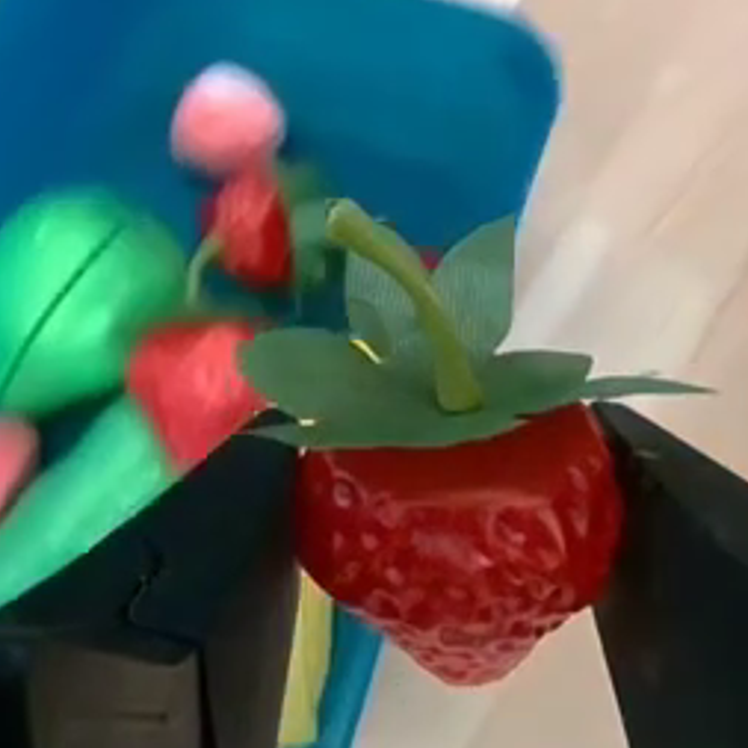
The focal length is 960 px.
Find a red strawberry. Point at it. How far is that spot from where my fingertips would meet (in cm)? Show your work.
Where the fingertips would meet: pixel (446, 457), depth ~ 11.0 cm
Red strawberry: pixel (456, 536), depth ~ 8.3 cm
Ahead = object depth - fingertip depth = 8.3 - 11.0 = -2.7 cm
Right of the fingertips ~ -0.2 cm
Down from the fingertips ~ 0.2 cm
Total distance = sqrt(ahead**2 + right**2 + down**2) = sqrt((-2.7)**2 + (-0.2)**2 + 0.2**2) = 2.7 cm
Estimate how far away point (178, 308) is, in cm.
21.8
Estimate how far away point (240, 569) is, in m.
0.071
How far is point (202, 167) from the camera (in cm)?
26.1
